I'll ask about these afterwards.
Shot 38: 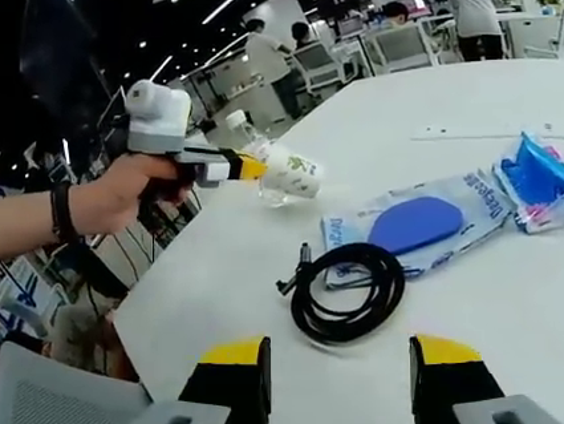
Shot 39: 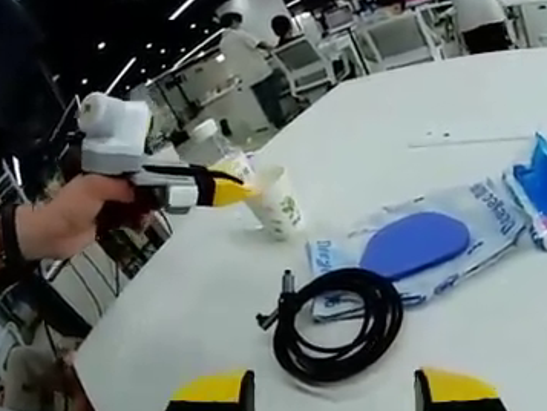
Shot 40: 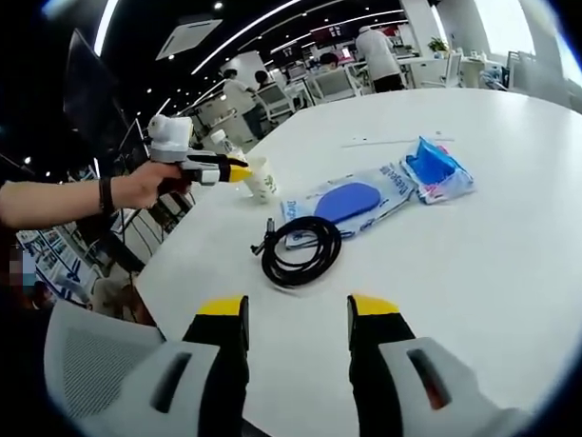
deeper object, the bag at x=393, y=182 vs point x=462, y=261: The bag at x=393, y=182
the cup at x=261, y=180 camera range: 40 centimeters
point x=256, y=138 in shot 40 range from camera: 367 centimeters
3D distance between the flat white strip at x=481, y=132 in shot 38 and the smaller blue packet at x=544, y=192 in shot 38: 21 centimeters
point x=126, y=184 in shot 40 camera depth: 24 centimeters
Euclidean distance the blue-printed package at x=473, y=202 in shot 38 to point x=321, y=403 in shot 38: 25 centimeters
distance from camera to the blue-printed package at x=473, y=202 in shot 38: 25 centimeters
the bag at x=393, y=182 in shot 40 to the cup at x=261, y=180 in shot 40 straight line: 25 centimeters
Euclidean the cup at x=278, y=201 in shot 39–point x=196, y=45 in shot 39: 594 centimeters
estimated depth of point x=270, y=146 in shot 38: 39 centimeters
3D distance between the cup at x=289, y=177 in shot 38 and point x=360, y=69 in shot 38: 310 centimeters
